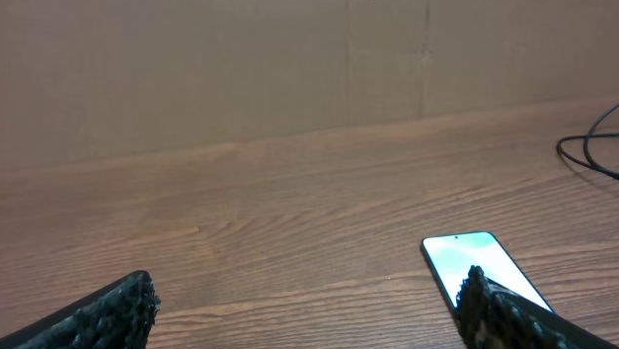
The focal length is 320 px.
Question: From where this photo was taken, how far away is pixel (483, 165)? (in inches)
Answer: 18 in.

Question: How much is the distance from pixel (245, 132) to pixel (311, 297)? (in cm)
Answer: 39 cm.

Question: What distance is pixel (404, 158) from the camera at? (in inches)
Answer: 20 in.

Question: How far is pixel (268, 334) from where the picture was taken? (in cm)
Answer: 26 cm.

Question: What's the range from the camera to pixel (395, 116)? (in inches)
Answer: 25 in.

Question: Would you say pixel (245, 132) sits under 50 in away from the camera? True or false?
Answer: True.

